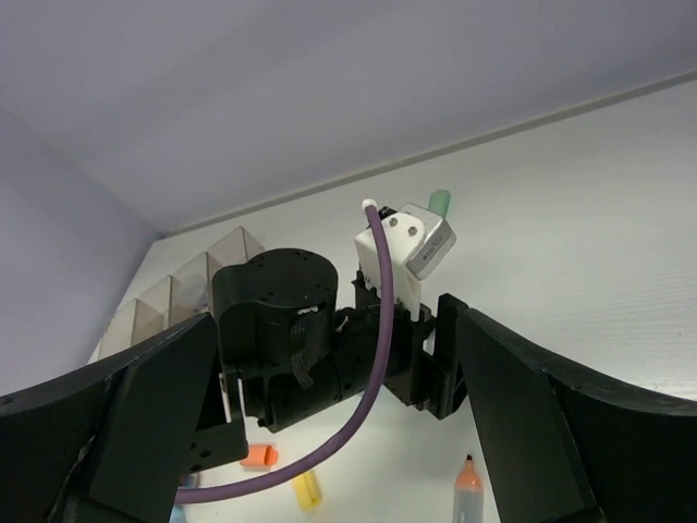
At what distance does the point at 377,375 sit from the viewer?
0.251m

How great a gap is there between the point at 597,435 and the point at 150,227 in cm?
110.7

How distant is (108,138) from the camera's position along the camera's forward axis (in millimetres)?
829

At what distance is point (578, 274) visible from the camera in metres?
0.438

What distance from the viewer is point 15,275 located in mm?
775

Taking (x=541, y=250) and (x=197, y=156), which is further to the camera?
(x=197, y=156)

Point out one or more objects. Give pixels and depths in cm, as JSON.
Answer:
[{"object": "orange block", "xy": [258, 457], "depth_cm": 48.6}]

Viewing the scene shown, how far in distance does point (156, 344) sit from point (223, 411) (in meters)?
0.155

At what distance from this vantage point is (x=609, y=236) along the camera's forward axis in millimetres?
445

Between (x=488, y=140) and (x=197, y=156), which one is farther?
(x=197, y=156)

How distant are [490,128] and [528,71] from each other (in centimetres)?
10.0

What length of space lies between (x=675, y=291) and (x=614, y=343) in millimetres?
72

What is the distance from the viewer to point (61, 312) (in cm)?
83.2

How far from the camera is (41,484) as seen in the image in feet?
0.217

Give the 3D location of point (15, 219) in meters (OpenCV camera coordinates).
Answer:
(-0.621, -0.084, 0.789)

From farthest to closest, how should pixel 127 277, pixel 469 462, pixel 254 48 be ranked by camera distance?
pixel 127 277 → pixel 254 48 → pixel 469 462

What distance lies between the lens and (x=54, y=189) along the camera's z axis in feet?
2.808

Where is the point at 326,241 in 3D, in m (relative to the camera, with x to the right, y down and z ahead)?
(-0.038, -0.037, 0.680)
